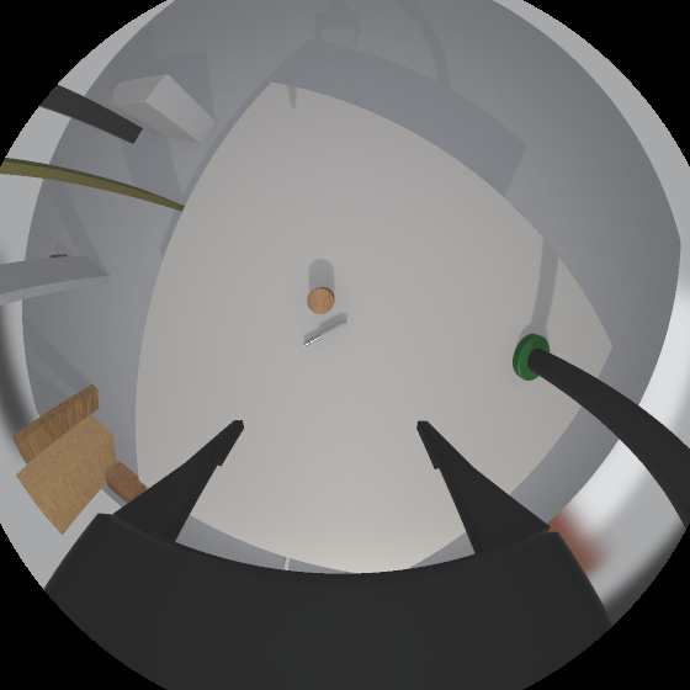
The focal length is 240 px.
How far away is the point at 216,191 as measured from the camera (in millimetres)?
296

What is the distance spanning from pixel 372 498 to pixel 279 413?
29.4 centimetres

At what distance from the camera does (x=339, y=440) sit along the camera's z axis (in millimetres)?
417

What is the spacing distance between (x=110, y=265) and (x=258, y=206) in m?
1.899

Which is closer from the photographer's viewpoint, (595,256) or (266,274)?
(266,274)

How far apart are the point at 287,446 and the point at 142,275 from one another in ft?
5.304

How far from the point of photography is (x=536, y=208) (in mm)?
1052

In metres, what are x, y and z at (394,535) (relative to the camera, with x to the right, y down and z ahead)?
(0.140, 0.533, 0.520)

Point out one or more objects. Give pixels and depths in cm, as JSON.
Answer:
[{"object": "cylinder", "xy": [320, 300], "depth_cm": 31.8}, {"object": "plug", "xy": [327, 332], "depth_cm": 35.0}]

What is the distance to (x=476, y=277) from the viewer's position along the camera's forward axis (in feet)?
1.101

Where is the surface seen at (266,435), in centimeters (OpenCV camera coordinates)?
(-14.7, 17.0, 41.7)

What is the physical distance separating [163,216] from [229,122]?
73.1 centimetres

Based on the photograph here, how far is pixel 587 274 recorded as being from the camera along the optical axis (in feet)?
3.767

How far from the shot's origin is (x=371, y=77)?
82.9 centimetres

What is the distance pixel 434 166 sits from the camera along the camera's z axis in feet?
0.940

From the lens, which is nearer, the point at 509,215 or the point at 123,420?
the point at 509,215

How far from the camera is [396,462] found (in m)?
0.434
